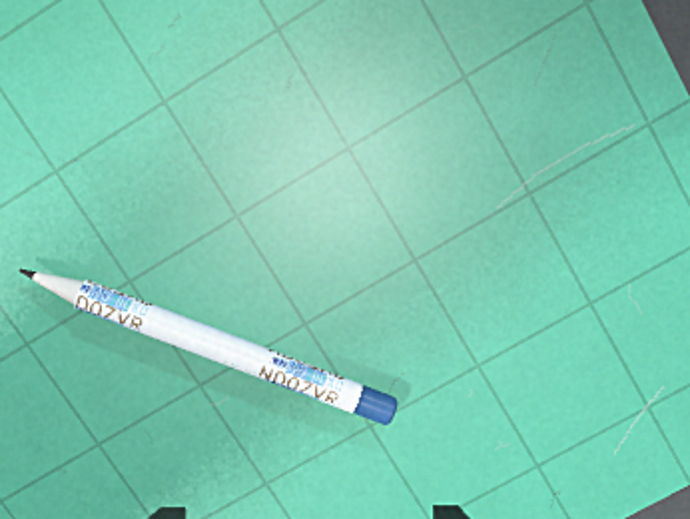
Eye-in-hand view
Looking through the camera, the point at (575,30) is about 21.0 centimeters away.
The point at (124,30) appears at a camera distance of 21.2 centimeters.
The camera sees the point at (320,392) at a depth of 22.2 centimeters.
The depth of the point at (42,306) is 22.8 centimeters.
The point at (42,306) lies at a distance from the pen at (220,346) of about 6.0 centimeters.
